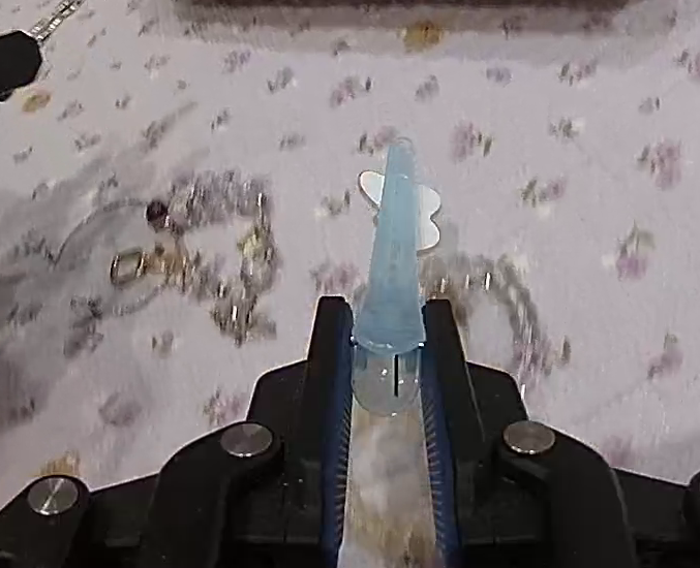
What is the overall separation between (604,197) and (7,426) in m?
0.22

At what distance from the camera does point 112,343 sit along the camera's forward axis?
0.21 metres

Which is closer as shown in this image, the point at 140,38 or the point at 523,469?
the point at 523,469

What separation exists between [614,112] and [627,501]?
0.556ft

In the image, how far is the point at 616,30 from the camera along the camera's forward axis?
0.23 meters

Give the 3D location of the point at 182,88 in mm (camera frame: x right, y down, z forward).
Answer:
(-81, -91, 286)

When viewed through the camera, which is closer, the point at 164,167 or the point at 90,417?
the point at 90,417

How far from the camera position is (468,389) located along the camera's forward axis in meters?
0.10

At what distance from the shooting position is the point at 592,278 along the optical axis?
0.572 ft

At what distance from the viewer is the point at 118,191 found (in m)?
0.26

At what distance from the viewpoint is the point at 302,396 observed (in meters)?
0.09

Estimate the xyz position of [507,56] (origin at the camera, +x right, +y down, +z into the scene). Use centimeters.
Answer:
(6.4, -9.2, 24.1)

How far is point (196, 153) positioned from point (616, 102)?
16.8cm

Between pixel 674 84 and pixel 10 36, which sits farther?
pixel 674 84

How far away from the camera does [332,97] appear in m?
0.26

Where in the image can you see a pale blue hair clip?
(394, 262)

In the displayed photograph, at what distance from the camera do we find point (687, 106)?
0.20 m

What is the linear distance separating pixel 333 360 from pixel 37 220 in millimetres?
211
